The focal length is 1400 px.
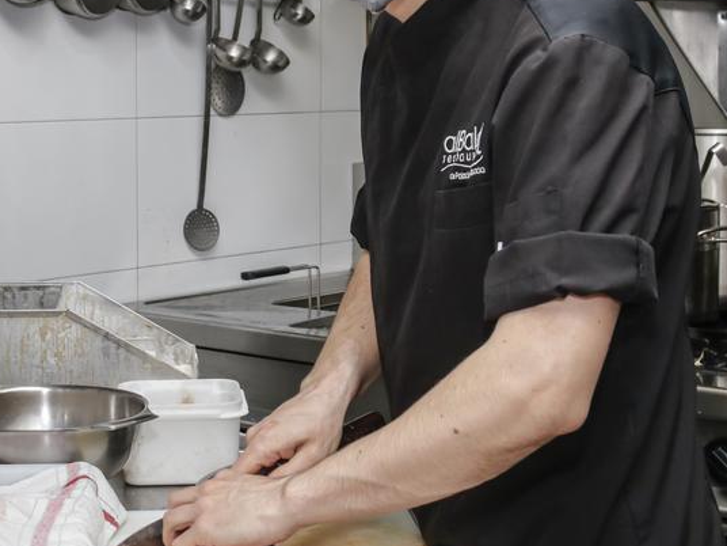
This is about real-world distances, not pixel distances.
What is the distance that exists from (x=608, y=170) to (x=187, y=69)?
6.41ft

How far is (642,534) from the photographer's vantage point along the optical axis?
56.3 inches

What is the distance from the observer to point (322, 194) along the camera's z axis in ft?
11.1

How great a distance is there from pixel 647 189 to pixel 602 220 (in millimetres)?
77

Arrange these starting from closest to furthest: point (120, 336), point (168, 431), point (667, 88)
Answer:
1. point (667, 88)
2. point (168, 431)
3. point (120, 336)

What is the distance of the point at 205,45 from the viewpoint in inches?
123

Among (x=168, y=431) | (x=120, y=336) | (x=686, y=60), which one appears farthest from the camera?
(x=686, y=60)

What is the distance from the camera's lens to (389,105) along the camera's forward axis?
1581mm

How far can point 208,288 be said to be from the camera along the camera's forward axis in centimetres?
317

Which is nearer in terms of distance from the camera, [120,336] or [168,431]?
[168,431]

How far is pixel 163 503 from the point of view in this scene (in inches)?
63.2

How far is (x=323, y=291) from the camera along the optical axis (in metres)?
3.19

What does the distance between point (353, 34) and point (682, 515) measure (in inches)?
84.7

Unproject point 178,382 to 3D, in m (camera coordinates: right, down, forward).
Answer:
(-0.23, 0.14, 1.75)

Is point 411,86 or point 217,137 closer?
point 411,86

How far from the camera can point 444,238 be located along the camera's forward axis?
1430 mm

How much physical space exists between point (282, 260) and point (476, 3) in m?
1.94

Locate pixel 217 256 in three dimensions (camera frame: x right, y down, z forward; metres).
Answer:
(-0.33, -0.04, 3.19)

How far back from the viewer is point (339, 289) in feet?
10.6

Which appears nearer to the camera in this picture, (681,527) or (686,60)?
(681,527)

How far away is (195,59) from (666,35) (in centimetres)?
101

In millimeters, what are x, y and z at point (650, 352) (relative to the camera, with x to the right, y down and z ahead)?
(279, 77, 1405)

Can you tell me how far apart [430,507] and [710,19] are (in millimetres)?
1600
